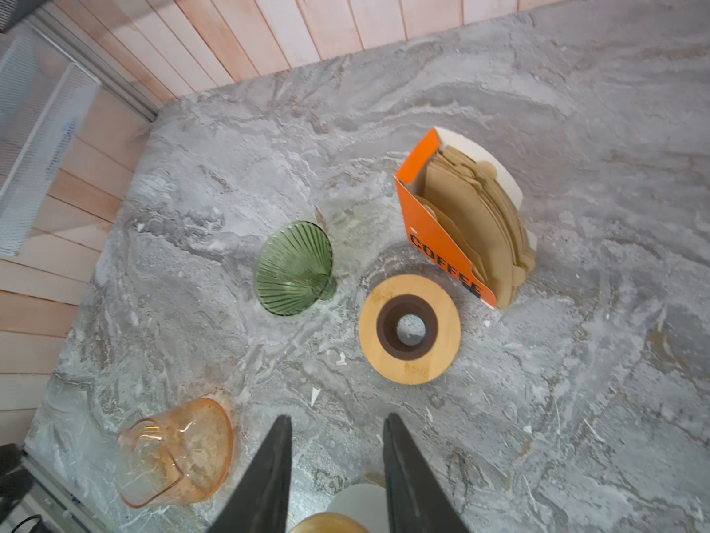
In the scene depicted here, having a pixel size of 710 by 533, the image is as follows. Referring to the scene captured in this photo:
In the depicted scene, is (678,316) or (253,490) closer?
(253,490)

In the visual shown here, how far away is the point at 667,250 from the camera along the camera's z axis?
0.267m

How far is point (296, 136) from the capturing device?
47.2cm

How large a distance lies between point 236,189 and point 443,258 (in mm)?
362

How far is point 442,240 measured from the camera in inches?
10.05

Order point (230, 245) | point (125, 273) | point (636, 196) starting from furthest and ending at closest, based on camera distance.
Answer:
point (125, 273), point (230, 245), point (636, 196)

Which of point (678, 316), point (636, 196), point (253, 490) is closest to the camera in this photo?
point (253, 490)

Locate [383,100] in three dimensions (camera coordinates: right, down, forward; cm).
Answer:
(3.8, -22.5, 42.9)

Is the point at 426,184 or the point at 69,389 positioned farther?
the point at 69,389

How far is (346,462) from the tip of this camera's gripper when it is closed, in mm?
252

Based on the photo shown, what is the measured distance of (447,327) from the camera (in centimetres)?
28.4

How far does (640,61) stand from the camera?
0.319 metres

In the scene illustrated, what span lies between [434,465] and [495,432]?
0.203 ft

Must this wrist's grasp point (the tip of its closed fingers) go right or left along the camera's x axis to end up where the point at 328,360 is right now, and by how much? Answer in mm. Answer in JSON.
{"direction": "left", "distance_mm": 25}

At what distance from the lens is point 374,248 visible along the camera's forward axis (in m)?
0.365

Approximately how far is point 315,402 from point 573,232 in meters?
0.308

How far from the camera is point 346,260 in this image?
1.230 ft

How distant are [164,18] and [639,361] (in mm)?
768

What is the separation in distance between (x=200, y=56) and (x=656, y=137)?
680 millimetres

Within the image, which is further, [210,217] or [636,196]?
[210,217]

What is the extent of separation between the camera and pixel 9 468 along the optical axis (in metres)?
0.213

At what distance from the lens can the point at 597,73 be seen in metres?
0.331

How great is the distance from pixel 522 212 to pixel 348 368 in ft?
0.789

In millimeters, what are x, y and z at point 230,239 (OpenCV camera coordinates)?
(-199, -41, 460)

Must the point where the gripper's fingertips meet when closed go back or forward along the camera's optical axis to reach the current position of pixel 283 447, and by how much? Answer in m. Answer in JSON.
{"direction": "back", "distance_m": 0.017}

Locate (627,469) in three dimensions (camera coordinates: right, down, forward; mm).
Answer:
(201, 141, 238)

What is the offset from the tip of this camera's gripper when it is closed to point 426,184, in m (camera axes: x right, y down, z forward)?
(0.070, -0.118, 0.176)
